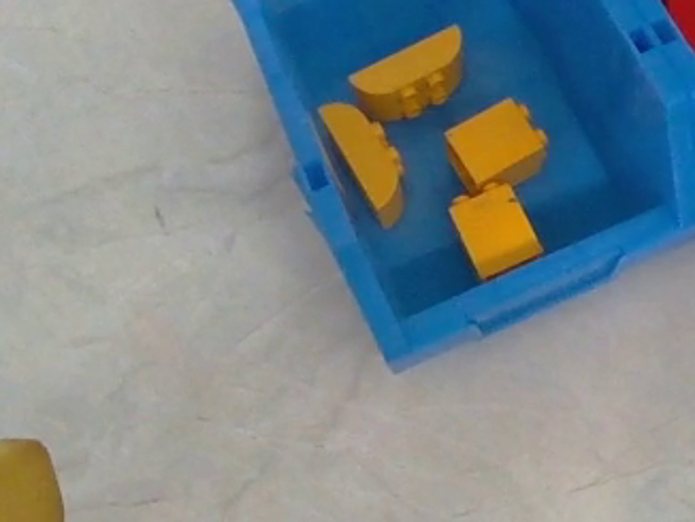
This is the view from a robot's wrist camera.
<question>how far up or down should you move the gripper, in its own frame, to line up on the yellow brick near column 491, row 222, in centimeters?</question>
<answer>12.4 down</answer>
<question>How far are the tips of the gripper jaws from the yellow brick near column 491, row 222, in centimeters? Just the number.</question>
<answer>30.2</answer>
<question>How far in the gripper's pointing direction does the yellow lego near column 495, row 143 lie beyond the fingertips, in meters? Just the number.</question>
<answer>0.306</answer>
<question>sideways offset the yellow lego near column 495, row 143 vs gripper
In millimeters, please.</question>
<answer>23 to the right</answer>
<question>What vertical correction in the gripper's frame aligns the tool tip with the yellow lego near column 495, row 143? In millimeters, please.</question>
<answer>98 down</answer>
